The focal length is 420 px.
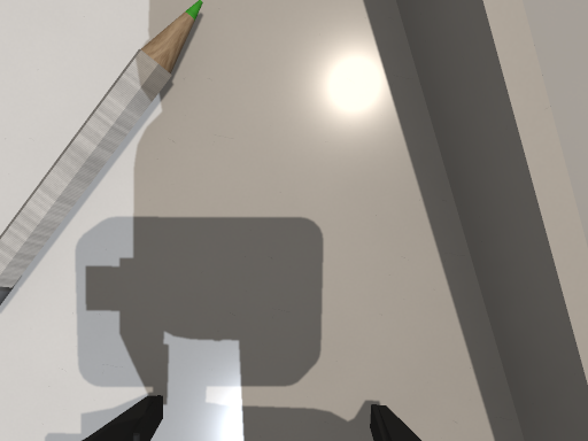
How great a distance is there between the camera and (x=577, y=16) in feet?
0.40

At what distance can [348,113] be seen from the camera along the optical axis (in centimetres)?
12.0

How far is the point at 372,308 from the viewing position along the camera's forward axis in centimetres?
12.5

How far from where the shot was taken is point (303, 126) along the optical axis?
120 mm

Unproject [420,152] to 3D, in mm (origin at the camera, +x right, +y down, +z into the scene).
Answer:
(36, -20, 121)

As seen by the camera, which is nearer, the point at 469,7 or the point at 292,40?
the point at 469,7

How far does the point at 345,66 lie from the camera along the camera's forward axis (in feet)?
0.39

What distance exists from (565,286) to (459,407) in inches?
2.50

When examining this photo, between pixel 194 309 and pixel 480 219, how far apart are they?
8.3 centimetres

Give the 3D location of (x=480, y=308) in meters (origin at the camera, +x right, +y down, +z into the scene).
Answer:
(0.055, 0.026, 0.125)

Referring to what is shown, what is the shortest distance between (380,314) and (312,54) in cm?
7.7

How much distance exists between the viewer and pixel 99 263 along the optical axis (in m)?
0.12

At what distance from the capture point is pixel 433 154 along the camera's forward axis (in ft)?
0.40

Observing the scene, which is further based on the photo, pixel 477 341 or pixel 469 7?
pixel 477 341

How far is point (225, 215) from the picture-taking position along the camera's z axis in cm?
12.2

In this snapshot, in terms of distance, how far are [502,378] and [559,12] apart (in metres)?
0.11
